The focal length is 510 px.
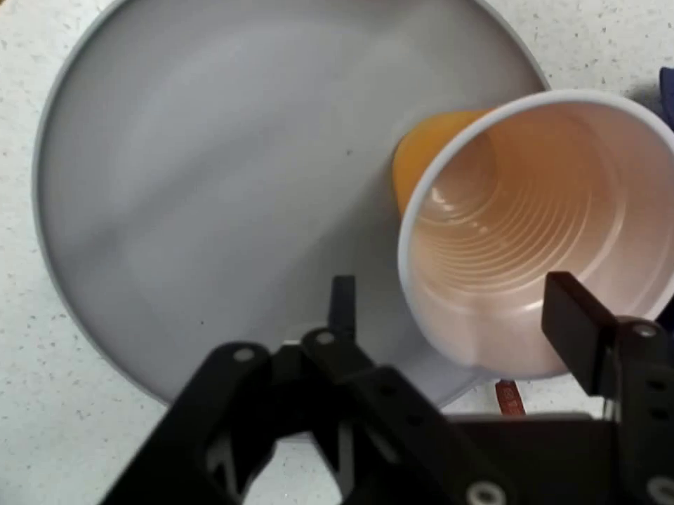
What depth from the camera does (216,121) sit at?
249mm

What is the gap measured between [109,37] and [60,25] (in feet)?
0.09

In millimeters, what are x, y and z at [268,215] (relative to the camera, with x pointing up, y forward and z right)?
(19, 268, -35)

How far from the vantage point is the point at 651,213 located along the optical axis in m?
0.17

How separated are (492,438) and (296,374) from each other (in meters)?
0.05

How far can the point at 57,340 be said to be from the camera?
295mm

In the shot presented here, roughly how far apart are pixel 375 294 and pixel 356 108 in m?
0.10

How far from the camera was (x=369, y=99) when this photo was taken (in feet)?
0.81

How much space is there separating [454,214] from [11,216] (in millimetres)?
225

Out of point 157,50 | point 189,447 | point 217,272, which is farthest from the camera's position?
point 217,272

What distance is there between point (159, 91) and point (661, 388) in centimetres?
23.0

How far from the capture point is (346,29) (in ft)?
0.77

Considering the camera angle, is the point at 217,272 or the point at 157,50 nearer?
the point at 157,50

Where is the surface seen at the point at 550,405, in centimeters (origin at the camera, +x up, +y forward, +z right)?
(-9.9, 32.6, 13.7)

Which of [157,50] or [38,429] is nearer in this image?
[157,50]

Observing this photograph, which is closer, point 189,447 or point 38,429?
point 189,447

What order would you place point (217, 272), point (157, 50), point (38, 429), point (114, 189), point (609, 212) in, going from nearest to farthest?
point (609, 212) → point (157, 50) → point (114, 189) → point (217, 272) → point (38, 429)

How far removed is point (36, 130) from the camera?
0.824 feet

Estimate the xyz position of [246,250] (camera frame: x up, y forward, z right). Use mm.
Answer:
(1, 275, -48)

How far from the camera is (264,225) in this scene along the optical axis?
0.27 meters

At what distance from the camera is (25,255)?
0.903 ft

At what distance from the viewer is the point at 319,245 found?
27.5 cm

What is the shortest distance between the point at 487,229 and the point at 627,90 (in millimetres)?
102
